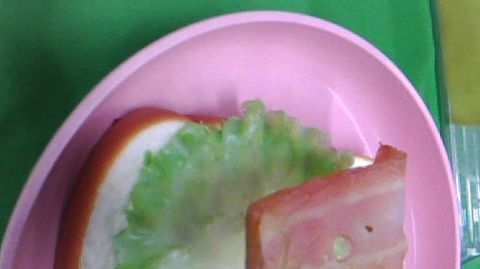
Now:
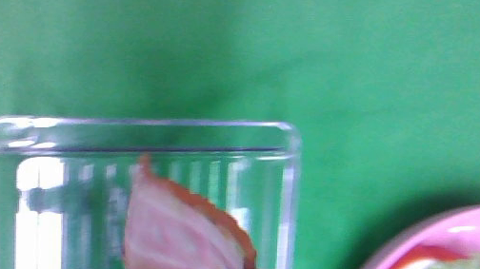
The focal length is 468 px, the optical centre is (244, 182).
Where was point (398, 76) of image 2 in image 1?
out of view
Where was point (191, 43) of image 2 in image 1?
out of view
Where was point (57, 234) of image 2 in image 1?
out of view
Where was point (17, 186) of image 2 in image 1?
out of view
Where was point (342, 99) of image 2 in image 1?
out of view
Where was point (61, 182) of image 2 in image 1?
out of view
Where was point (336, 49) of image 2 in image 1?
out of view
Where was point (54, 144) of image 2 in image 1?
out of view
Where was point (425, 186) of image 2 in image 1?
[156, 12]
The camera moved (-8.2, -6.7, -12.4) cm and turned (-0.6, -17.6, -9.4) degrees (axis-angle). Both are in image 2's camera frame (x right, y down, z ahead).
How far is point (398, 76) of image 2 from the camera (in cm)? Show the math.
Same point in image 1: out of view, so can't triangulate
Depth ≈ 28.0 cm
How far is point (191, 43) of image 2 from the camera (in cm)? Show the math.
Same point in image 1: out of view, so can't triangulate
Depth ≈ 24.4 cm
